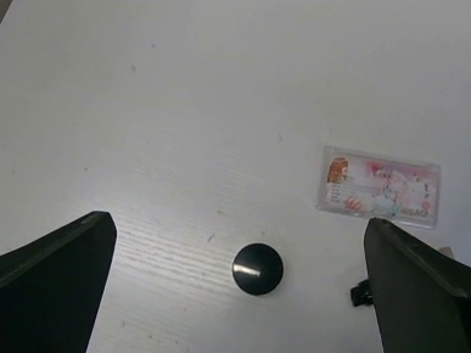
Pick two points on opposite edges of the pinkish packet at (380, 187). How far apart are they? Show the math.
True span ≈ 11.4 cm
Edge pixels: (323, 178), (437, 197)
Apparent span = √((437 − 323)² + (197 − 178)²) = 116 px
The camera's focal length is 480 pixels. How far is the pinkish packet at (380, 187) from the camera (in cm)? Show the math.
Depth = focal length × true span ÷ apparent span = 480 × 11.4 ÷ 116 = 47.2 cm
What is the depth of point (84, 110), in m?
0.485
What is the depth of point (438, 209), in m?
0.469
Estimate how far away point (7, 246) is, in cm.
44.7
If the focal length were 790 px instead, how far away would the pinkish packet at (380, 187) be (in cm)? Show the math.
Depth = focal length × true span ÷ apparent span = 790 × 11.4 ÷ 116 = 77.6 cm
